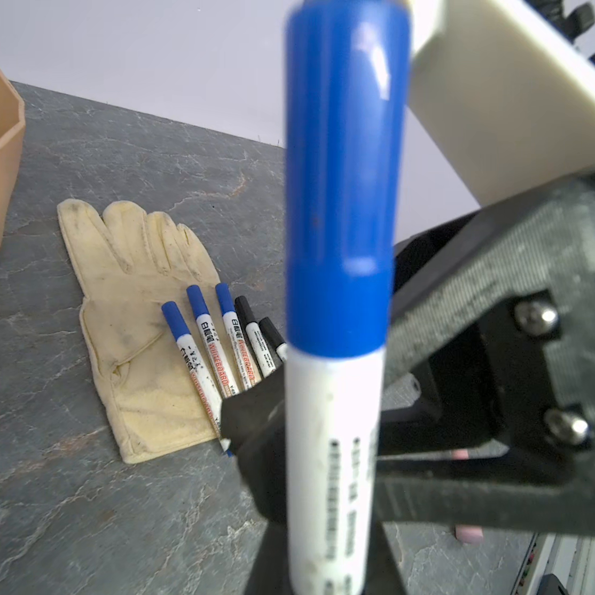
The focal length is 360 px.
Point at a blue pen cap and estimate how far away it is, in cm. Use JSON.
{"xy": [349, 43], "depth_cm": 3.6}
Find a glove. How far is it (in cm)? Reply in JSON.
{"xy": [139, 257], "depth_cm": 34.7}
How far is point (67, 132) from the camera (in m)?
0.404
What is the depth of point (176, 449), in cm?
27.1
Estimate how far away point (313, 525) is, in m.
0.053
